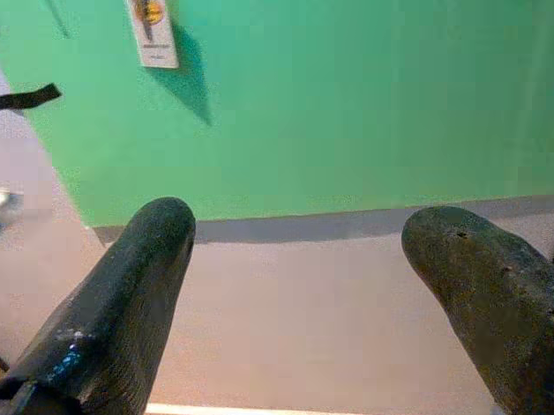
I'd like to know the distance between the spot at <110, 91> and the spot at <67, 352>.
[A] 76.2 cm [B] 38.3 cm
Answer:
[B] 38.3 cm
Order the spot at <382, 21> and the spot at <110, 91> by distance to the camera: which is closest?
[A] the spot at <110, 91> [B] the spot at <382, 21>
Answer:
[B] the spot at <382, 21>
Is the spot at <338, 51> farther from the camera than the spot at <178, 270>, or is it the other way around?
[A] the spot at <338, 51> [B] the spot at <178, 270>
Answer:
[A] the spot at <338, 51>
